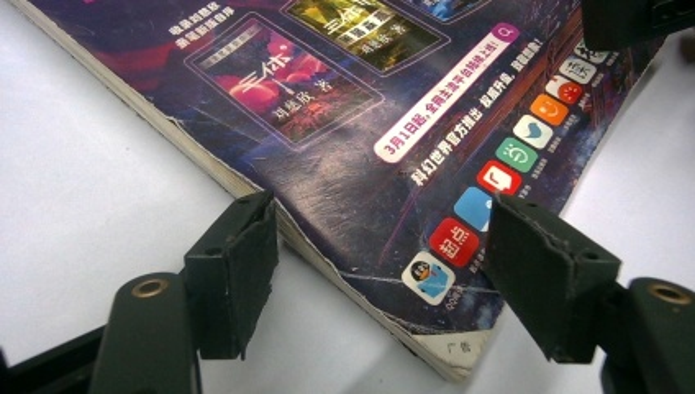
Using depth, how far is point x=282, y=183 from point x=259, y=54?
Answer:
It's about 5.7 centimeters.
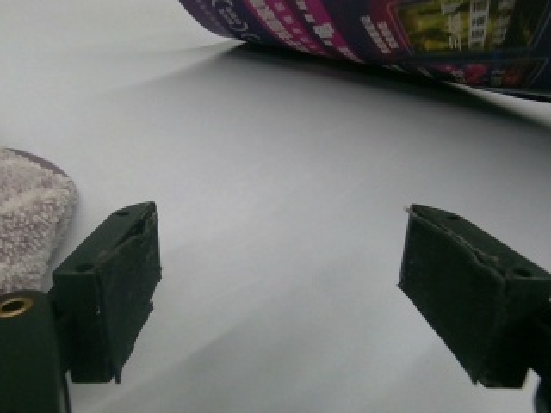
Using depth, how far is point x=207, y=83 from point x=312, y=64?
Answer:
It's about 8.5 centimeters.
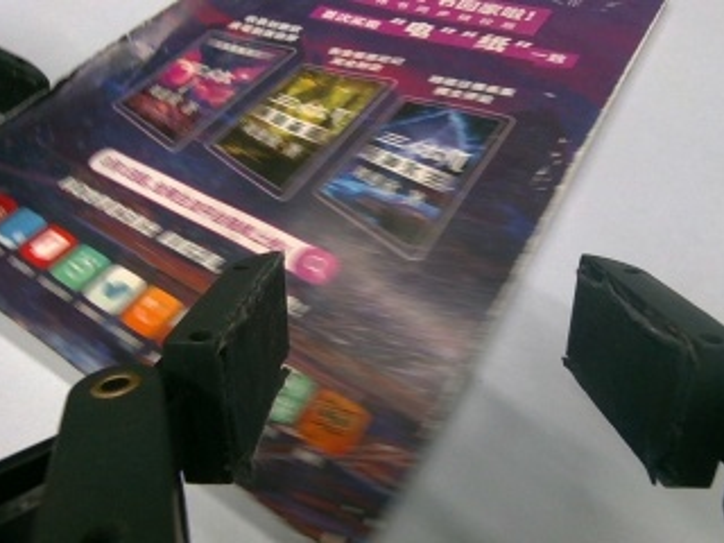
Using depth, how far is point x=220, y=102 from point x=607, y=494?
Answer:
It's about 17.7 centimeters.
